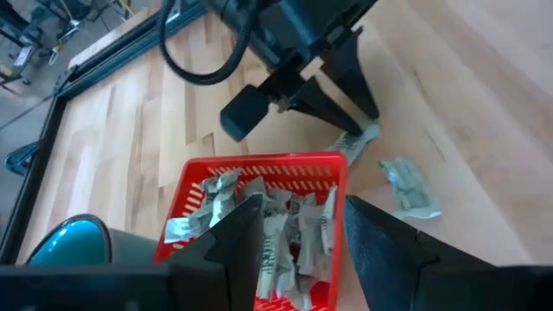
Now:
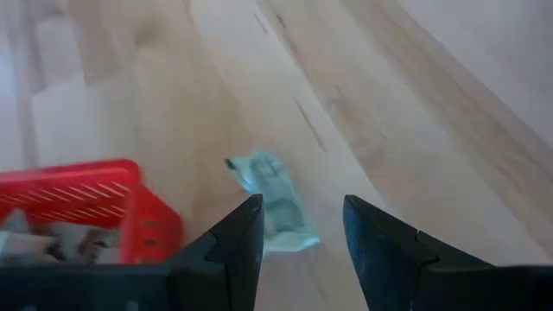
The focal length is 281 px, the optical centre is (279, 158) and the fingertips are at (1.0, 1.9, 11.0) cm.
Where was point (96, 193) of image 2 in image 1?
[313, 171]
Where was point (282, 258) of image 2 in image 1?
[416, 221]
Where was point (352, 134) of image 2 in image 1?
[468, 152]
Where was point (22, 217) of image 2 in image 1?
[261, 183]
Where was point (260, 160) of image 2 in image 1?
[400, 163]
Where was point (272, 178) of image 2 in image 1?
[408, 175]
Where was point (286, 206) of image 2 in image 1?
[416, 192]
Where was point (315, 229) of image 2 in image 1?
[438, 207]
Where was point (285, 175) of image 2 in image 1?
[416, 174]
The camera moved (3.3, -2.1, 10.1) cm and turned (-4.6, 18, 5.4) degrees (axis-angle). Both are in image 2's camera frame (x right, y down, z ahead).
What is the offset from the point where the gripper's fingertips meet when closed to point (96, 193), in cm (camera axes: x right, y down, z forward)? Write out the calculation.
Match in image 1: (313, 171)
Lens distortion: small
Without the rotation = (313, 171) rotated by (4.6, -18, -5.4) degrees = (224, 149)
Parallax in x = 224 - 96 = 128 px
Pixels from centre = 224 - 279 = -55 px
Depth = (focal length · move right - pixels from centre · move ahead) / parallax = (281 · 3.3 - (-55) · 10.1) / 128 = (927.3 - (-555.5)) / 128 = 1482.8 / 128 = 11.6 cm
Right of the camera = (x - centre x) · depth / focal length = (96 - 279) · 11.6 / 281 = -7.6 cm
Down from the camera = (y - centre y) · depth / focal length = (193 - 158) · 11.6 / 281 = 1.4 cm
From the fingertips = (right, down, depth) - fingertips = (-7.6, 1.4, 11.6) - (1.0, 1.9, 11.0) = (-8.6, -0.5, 0.6) cm
Would the fingertips close on that exact spot? no
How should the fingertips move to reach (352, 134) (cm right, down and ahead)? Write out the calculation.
Match in image 1: (468, 152)
Lens distortion: small
Without the rotation = (468, 152) rotated by (4.6, -18, -5.4) degrees = (358, 120)
Parallax in y = 120 - 134 = -14 px
Pixels from centre = 120 - 158 = -38 px
Depth = (focal length · move down - pixels from centre · move ahead) / parallax = (281 · (-2.1) - (-38) · 10.1) / (-14) = (-590.1 - (-383.8)) / (-14) = -206.3 / (-14) = 14.7 cm
Right of the camera = (x - centre x) · depth / focal length = (352 - 279) · 14.7 / 281 = 3.8 cm
Down from the camera = (y - centre y) · depth / focal length = (134 - 158) · 14.7 / 281 = -1.3 cm
From the fingertips = (right, down, depth) - fingertips = (3.8, -1.3, 14.7) - (1.0, 1.9, 11.0) = (2.8, -3.2, 3.7) cm
Would the fingertips close on that exact spot? no
